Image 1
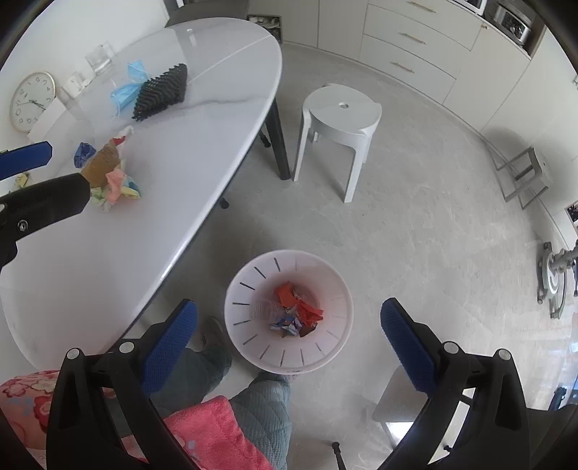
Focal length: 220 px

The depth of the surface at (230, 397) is 0.791 meters.
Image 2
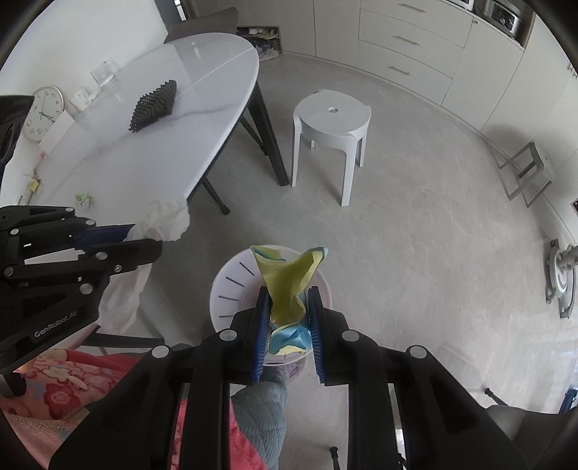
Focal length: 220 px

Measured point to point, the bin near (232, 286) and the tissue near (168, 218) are 0.405 meters apart.
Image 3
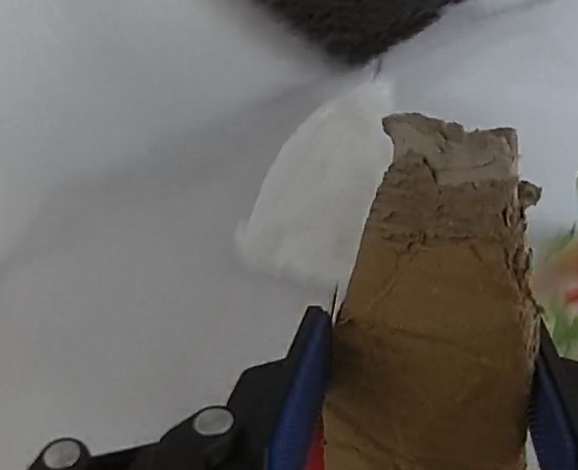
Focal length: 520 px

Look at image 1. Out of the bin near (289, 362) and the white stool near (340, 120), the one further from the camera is the white stool.
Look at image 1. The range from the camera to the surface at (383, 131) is 1.180 meters.
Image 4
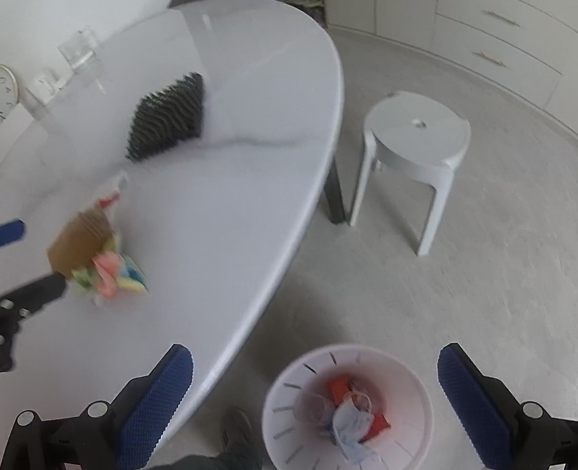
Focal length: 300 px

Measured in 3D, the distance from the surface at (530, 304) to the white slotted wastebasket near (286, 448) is 0.990 meters.
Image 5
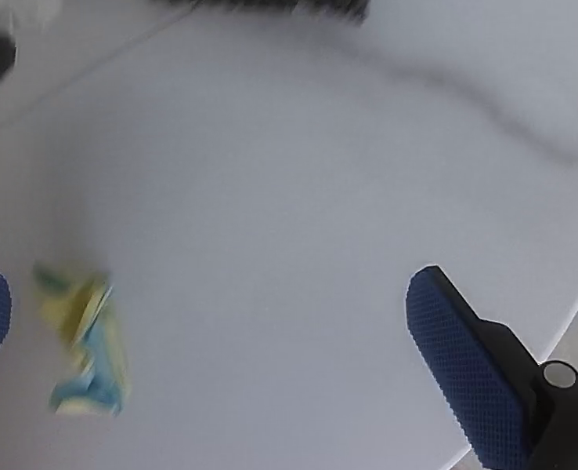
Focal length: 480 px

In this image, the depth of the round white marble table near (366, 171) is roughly 0.192 meters.
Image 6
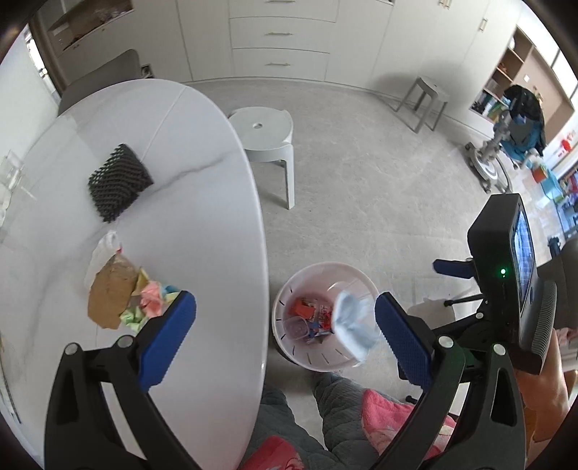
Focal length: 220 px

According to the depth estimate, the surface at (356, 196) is 1.193 meters from the camera.
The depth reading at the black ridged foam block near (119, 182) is 0.272 meters.
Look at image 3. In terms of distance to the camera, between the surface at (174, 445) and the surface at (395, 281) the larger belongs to the surface at (395, 281).
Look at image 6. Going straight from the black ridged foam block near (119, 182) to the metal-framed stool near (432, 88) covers 1.896 meters.
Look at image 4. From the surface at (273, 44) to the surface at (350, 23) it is 1.803 meters.
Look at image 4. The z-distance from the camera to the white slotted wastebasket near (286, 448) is 0.393 meters.
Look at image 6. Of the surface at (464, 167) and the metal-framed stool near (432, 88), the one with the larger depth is the surface at (464, 167).
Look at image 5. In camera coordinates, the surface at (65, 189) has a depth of 0.194 meters.
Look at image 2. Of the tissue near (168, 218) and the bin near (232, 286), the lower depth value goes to the tissue.
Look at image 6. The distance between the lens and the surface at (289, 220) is 1.112 meters.
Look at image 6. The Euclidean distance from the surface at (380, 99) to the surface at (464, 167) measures 0.982 meters.
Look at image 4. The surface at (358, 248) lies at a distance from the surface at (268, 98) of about 0.766 meters.
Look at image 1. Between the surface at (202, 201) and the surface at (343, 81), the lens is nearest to the surface at (202, 201).
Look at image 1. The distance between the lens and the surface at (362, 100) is 0.701 meters.
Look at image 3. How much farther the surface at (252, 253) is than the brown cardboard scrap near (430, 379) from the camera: 0.133 meters.
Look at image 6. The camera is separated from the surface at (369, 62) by 1.328 meters.
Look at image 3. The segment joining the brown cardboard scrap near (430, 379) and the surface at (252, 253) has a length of 0.141 meters.
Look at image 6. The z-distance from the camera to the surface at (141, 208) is 0.282 meters.
